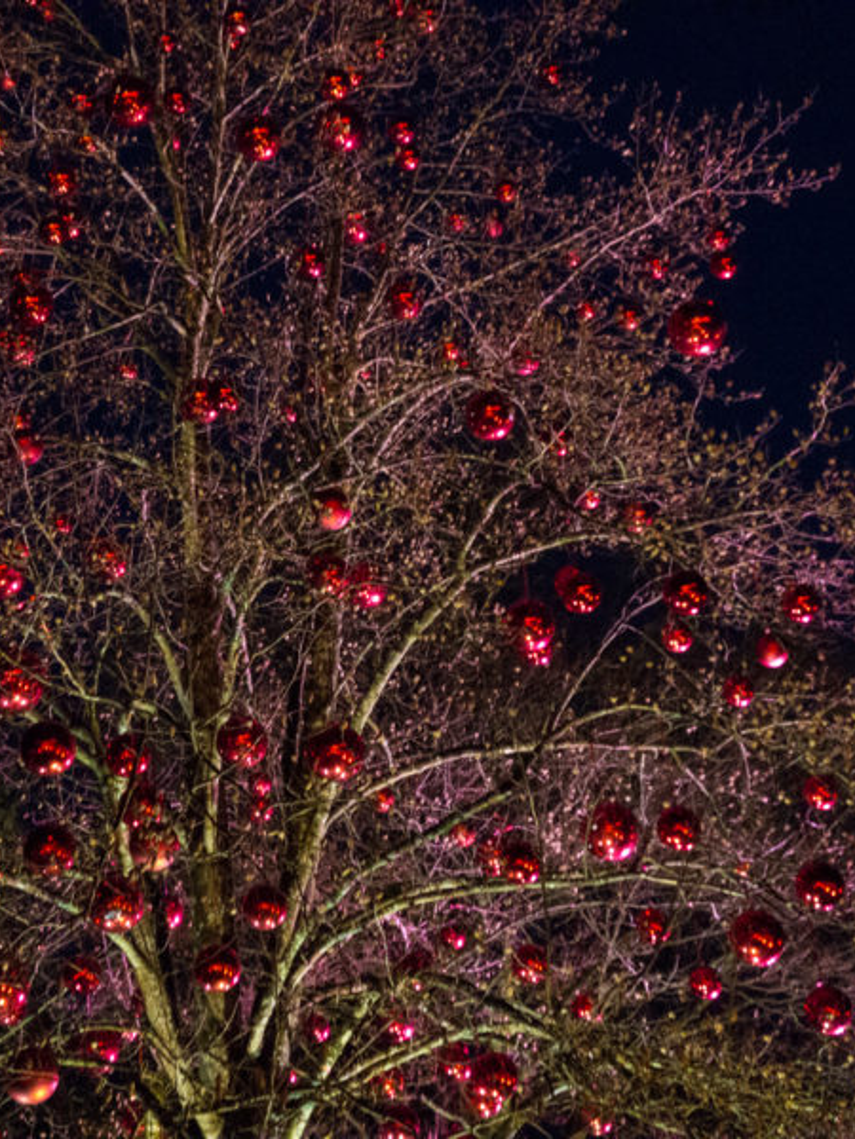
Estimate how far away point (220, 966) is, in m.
4.141
